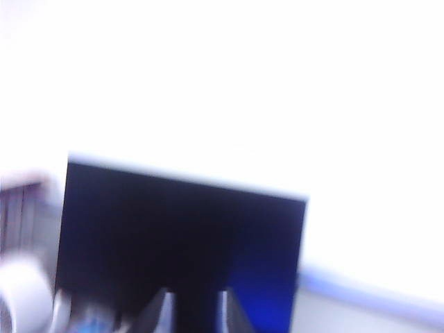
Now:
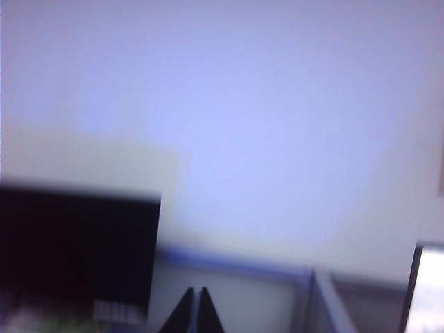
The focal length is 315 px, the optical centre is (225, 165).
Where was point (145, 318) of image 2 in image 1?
out of view
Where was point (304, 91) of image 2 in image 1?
out of view
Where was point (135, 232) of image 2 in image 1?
[269, 235]
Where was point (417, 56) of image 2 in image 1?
out of view
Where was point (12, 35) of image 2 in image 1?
out of view
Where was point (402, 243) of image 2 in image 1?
out of view
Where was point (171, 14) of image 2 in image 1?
out of view
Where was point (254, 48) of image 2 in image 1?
out of view
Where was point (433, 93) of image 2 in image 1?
out of view
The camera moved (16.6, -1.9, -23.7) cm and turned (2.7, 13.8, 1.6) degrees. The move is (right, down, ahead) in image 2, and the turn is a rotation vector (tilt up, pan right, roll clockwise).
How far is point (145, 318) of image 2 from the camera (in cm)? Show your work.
In image 1: out of view, so can't triangulate
Depth by eye ≈ 77.6 cm
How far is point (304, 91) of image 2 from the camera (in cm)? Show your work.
In image 1: out of view, so can't triangulate
Depth by eye ≈ 81.4 cm
